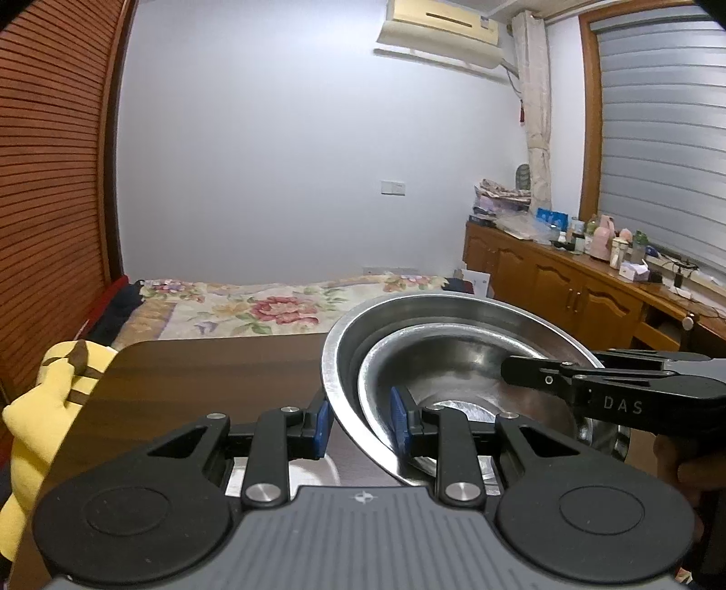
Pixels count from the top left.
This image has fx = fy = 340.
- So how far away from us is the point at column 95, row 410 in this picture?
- 0.293 metres
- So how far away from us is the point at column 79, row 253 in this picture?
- 0.816 metres
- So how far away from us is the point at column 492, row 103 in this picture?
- 2.030 metres
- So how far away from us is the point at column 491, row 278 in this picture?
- 2.118 metres
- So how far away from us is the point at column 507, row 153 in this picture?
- 2.205 metres
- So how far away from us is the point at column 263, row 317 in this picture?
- 1.185 metres
